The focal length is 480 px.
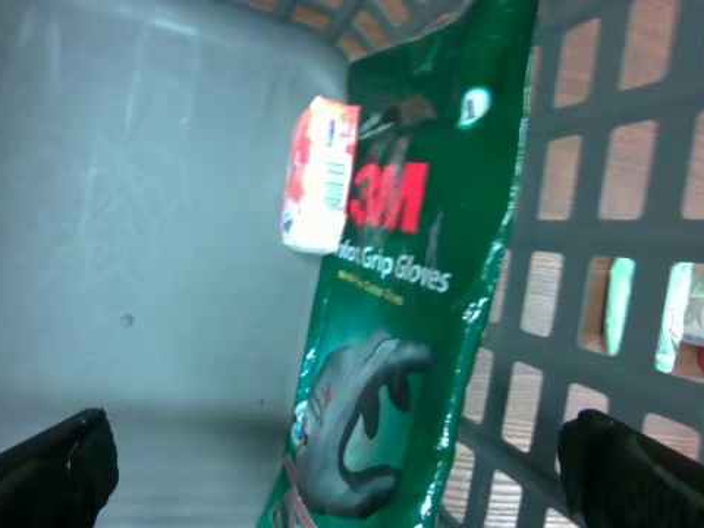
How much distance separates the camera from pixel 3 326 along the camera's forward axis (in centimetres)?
23.6

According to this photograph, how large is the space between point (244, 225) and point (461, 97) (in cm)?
14.4

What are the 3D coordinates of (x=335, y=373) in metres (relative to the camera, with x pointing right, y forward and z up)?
(-0.008, 0.236, -0.054)

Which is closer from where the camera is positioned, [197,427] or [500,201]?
[500,201]

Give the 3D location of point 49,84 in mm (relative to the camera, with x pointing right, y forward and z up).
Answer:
(-150, 232, 89)

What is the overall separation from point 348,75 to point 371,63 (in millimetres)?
26

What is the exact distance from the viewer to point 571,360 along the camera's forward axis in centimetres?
13.7

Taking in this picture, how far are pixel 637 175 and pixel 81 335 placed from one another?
257mm

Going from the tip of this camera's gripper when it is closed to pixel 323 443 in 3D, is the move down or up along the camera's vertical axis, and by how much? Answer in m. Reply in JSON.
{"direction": "down", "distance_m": 0.052}

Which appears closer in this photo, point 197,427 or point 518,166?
point 518,166

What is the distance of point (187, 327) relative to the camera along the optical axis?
0.26 meters

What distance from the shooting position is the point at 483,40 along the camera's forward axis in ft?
0.55

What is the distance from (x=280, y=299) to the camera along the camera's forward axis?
28.0cm

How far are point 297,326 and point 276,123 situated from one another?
0.12 metres

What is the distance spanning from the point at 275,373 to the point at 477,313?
158 mm

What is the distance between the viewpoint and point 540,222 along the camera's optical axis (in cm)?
15.0

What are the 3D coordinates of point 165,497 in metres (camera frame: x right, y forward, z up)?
(-0.106, 0.266, -0.133)

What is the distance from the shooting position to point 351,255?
0.23 m

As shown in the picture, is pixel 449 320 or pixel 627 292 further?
pixel 449 320

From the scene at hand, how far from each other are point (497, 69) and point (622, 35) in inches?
1.51

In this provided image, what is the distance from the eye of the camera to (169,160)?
25.4 cm

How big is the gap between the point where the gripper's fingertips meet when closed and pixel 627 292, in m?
0.08

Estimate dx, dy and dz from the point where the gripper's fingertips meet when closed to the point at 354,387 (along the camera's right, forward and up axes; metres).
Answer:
(0.003, 0.121, -0.022)

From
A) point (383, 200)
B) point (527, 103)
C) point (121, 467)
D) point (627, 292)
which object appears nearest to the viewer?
point (627, 292)

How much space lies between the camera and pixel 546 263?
0.15 metres

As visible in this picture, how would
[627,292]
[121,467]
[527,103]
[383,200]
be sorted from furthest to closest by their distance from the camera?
[121,467], [383,200], [527,103], [627,292]

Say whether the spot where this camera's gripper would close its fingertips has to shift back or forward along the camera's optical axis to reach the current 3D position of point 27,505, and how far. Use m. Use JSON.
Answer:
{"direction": "back", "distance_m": 0.026}
